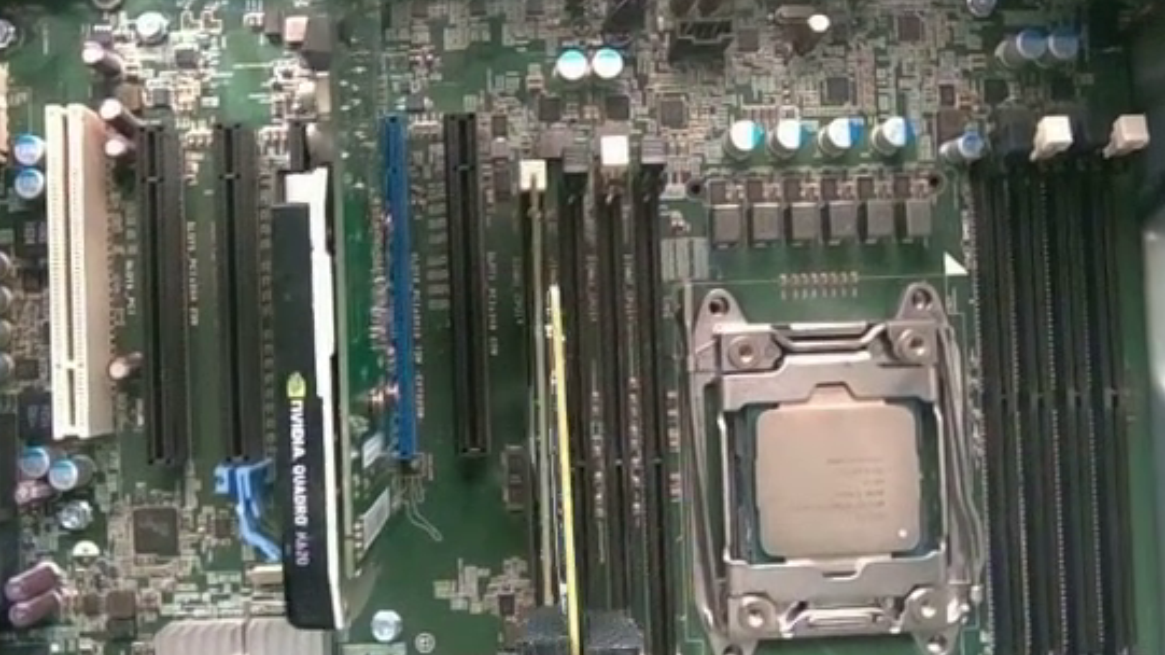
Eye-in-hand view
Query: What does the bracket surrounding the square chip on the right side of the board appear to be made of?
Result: The bracket appears to be made of silver-coloured metal.
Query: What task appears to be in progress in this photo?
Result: A memory module appears to be in the process of being inserted into or removed from a slot on the circuit board.
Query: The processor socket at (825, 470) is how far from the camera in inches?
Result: 8.9
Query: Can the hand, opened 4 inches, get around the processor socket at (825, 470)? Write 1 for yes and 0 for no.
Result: 1
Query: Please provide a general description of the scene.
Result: The photo shows a green computer motherboard viewed from above, densely populated with small electronic components. An NVIDIA Quadro card stands among the expansion slots on the left, while a processor sits in a metal frame on the right with memory slots on either side. A dark gripper at the bottom edge is near a thin upright board by the memory slots left of the processor.
